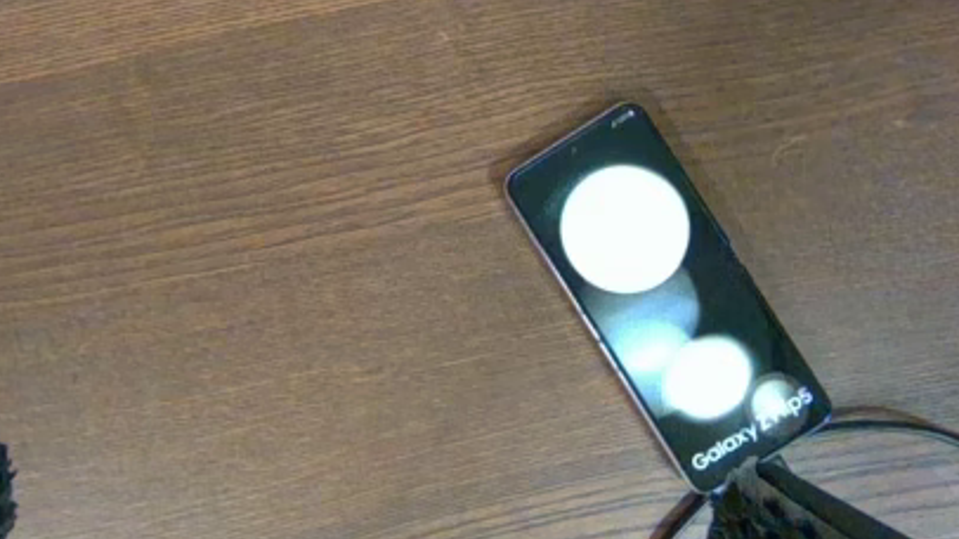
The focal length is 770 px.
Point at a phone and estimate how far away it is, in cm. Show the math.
Position in the image: (627, 235)
Endpoints: (598, 341), (734, 254)
Apparent span = √((734 - 598)² + (341 - 254)²) = 161 px
Physical span ≈ 7.0 cm
Depth = focal length × physical span / apparent span = 770 × 7.0 / 161 = 33.5 cm
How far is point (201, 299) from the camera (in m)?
0.35
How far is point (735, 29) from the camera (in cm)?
34.5
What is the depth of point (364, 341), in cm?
34.6
